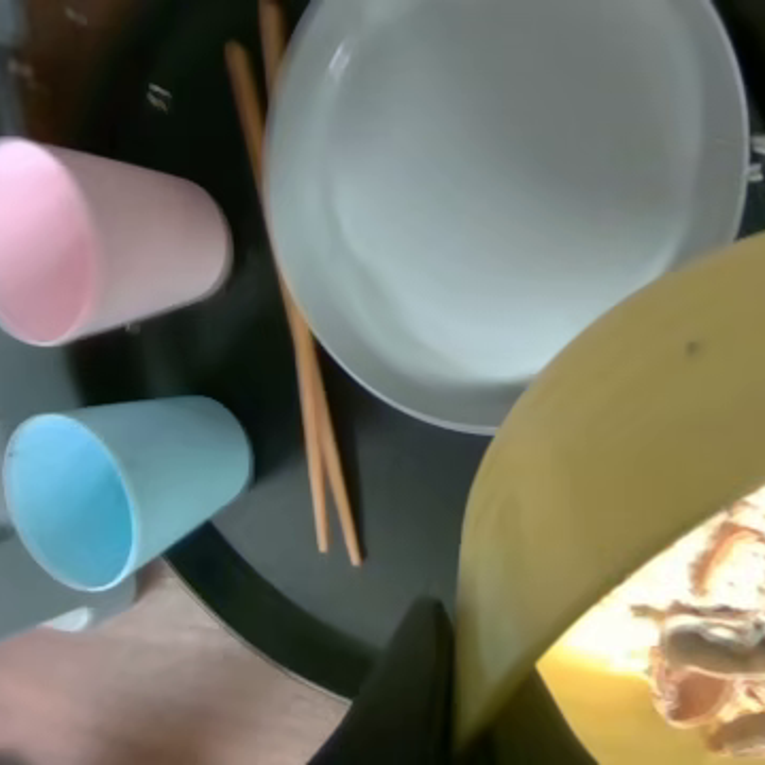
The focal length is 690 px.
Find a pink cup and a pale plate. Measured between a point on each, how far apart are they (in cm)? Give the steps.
Pink cup: pixel (94, 236), depth: about 24.5 cm
Pale plate: pixel (511, 134), depth: about 26.1 cm
Offset in the image plane: about 15.6 cm
Depth offset = 26.1 - 24.5 = 1.6 cm
Straight-line distance = sqrt(offset in the image plane^2 + depth offset^2) = sqrt(15.6^2 + 1.6^2) = 15.7 cm
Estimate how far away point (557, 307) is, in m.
0.27
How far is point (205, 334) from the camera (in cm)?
34.8
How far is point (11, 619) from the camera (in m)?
0.34
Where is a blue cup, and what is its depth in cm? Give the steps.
Position in the image: (124, 470)
Edges: (118, 403), (142, 565)
Span in the image = sqrt((142 - 118)^2 + (565 - 403)^2) = 164 px
True span: about 6.8 cm
Distance from the camera = focal length * true span / span in the image = 690 * 6.8 / 164 = 28.6 cm
